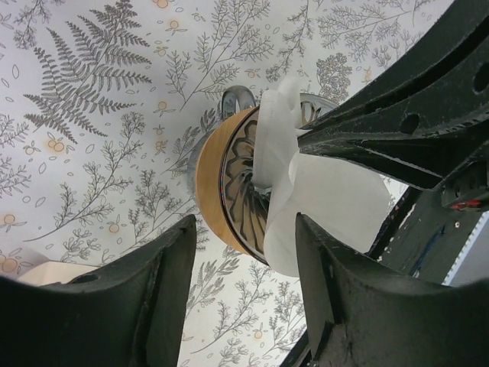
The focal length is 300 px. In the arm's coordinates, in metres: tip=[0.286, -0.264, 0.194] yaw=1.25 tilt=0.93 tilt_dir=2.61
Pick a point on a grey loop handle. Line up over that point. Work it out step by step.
Grey loop handle: at (237, 93)
Going straight down, the gripper lands at: (234, 220)
Gap right in the picture ≈ 0.020 m
Gap up in the picture ≈ 0.101 m
Picture right, in the arm's axes = (cos(yaw), sin(yaw)) = (cos(1.25), sin(1.25)) = (0.315, 0.949)
Picture up, in the arm's axes = (-sin(yaw), cos(yaw)) = (-0.949, 0.315)
Move = gap right · picture right + gap up · picture up = 0.020 · (0.315, 0.949) + 0.101 · (-0.949, 0.315) = (-0.090, 0.051) m
New position = tip + move = (0.286, -0.264) + (-0.090, 0.051) = (0.196, -0.213) m
Distance to move = √((-0.090)² + 0.051²) = 0.103 m
Lined up before moving (within 0.02 m)? 0.103 ≥ 0.02, so no
